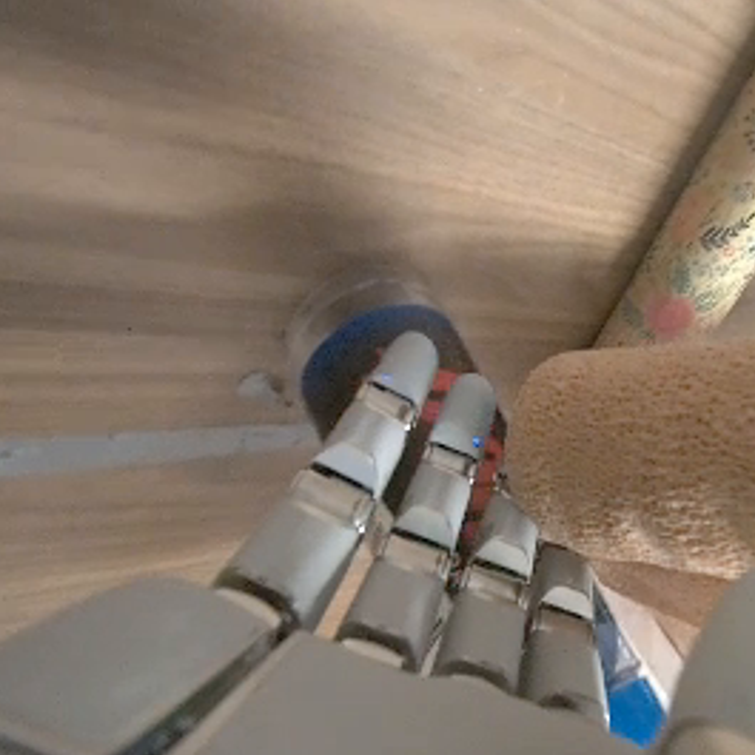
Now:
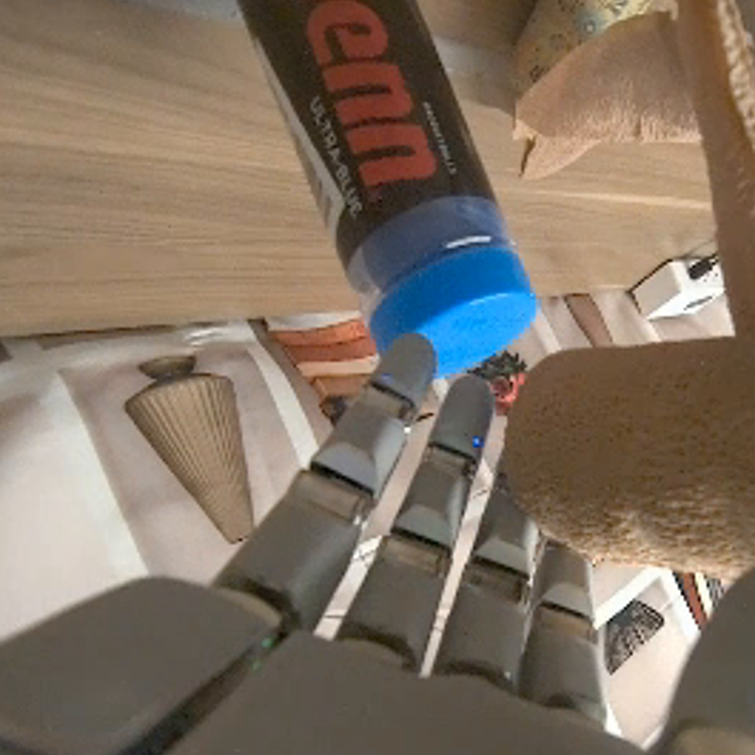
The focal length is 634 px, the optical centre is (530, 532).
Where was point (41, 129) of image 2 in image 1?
[105, 569]
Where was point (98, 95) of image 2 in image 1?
[162, 531]
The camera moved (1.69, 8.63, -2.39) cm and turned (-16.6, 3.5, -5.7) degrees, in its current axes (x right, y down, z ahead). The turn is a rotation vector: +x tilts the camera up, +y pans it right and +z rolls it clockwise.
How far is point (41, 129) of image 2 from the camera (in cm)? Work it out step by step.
In image 1: (105, 569)
Lens distortion: small, but non-square pixels can throw off triangulation
Depth ≈ 29.6 cm
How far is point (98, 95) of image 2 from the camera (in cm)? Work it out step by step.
In image 1: (162, 531)
Lens distortion: small, but non-square pixels can throw off triangulation
Depth ≈ 29.3 cm
